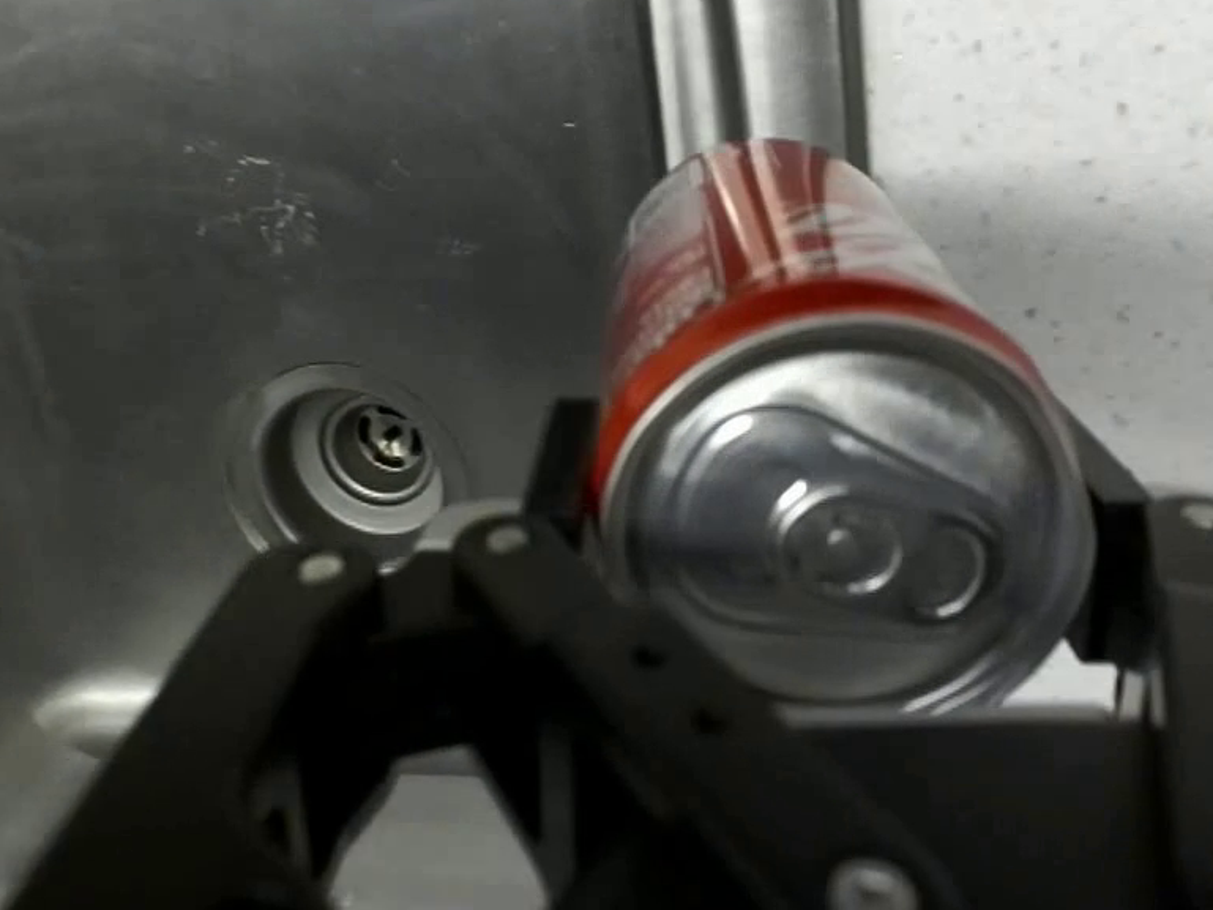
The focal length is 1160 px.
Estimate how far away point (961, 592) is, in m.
0.136
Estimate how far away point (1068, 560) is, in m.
0.134
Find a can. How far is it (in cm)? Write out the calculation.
Pixel: (844, 513)
Opposite edges: (604, 404), (1073, 448)
Apparent size = √((1073 − 604)² + (448 − 404)²) = 471 px
Physical size ≈ 5.4 cm
Distance = focal length × physical size ÷ apparent size = 1160 × 5.4 ÷ 471 = 13.3 cm
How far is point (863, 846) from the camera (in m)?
0.074
